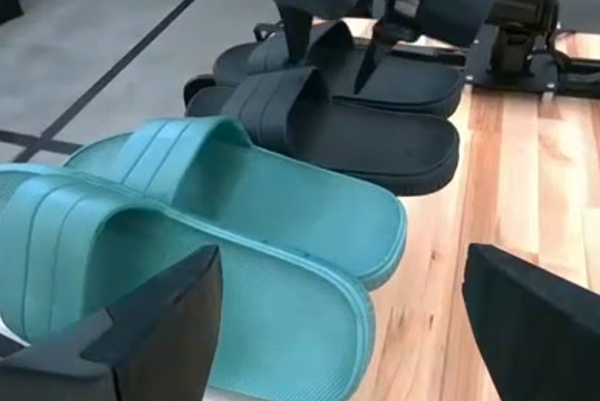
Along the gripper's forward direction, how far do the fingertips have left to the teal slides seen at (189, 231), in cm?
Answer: 16.4 cm.
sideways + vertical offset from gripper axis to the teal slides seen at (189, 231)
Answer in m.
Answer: Left by 0.075 m, down by 0.071 m.
